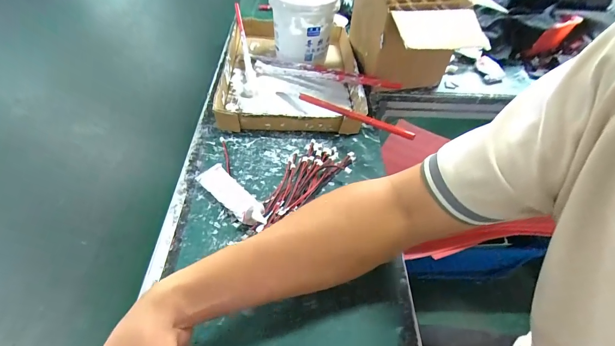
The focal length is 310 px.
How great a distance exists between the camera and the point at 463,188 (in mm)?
255

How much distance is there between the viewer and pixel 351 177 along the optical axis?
0.430m

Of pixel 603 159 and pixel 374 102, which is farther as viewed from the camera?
pixel 374 102

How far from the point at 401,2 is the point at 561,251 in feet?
1.324

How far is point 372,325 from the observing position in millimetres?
316

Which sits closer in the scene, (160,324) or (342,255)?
(160,324)

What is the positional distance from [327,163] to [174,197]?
0.206 metres

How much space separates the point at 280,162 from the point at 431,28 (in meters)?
0.285

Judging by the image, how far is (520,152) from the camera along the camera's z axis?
23.8 centimetres

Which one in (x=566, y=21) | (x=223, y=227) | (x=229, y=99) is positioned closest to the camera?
(x=223, y=227)

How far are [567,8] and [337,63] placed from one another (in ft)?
1.564

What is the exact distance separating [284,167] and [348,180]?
0.301ft

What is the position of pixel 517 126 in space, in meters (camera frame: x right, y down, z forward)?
(0.167, -0.037, 0.244)

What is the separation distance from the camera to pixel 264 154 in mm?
452

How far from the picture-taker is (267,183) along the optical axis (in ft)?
1.370

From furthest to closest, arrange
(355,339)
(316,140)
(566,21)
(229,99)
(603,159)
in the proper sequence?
1. (566,21)
2. (229,99)
3. (316,140)
4. (355,339)
5. (603,159)

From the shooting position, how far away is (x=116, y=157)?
1343mm

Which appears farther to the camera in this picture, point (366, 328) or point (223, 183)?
point (223, 183)

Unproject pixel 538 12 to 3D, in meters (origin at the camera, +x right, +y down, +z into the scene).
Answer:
(0.459, -0.318, 0.612)

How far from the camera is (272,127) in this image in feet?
1.574

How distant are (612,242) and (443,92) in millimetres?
418

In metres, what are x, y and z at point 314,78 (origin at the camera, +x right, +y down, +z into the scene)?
(0.012, -0.167, 0.548)

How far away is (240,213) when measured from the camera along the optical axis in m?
0.372
